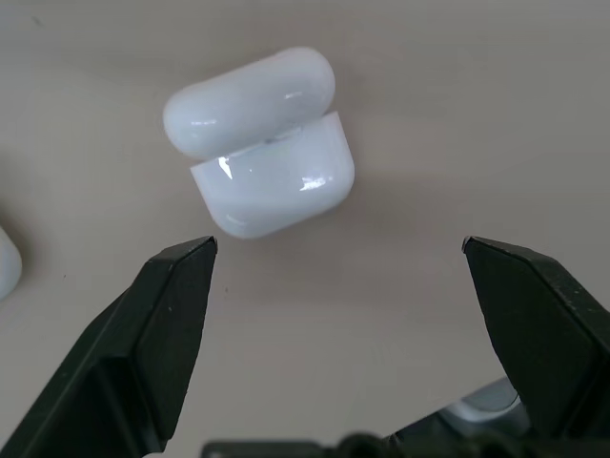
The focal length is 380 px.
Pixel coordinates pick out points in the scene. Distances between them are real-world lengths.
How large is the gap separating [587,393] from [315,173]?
8.3 cm

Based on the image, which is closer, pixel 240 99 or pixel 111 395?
pixel 111 395

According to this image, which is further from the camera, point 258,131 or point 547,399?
point 258,131

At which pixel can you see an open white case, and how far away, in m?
(260, 141), 0.111 m

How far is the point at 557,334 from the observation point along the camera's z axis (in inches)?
2.62

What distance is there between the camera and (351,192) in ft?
0.42

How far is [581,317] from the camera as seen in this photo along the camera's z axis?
6.3cm

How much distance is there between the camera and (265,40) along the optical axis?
4.66 inches

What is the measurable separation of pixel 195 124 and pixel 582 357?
0.10 meters

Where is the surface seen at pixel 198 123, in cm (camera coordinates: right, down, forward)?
(-2.8, -2.8, 9.8)

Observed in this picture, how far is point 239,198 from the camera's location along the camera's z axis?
4.48 inches

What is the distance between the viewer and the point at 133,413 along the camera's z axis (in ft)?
0.20

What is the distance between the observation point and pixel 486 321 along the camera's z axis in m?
0.09

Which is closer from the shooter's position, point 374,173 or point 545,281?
point 545,281

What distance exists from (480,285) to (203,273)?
0.07m

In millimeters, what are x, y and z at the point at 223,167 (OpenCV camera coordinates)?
(-24, -19, 112)

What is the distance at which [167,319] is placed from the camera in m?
0.07
